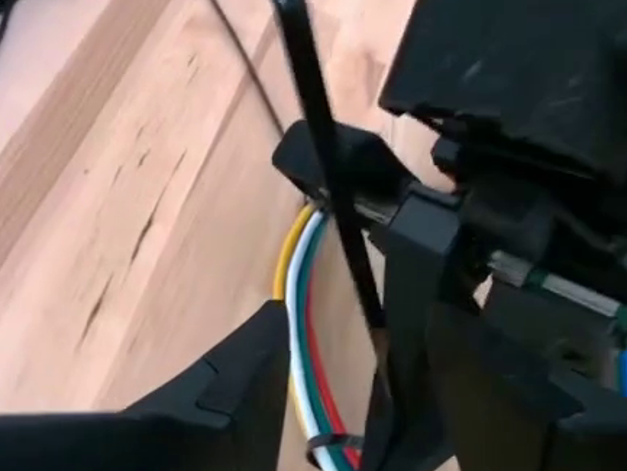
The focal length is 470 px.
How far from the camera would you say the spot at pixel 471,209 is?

Maybe 120 mm.

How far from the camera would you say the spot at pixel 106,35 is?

Maybe 267 mm.

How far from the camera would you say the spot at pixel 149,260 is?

Maybe 220 mm.

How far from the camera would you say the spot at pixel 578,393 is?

Maybe 64 mm.

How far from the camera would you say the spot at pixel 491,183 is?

Maybe 117 mm.

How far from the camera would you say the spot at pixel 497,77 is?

Maybe 89 mm.

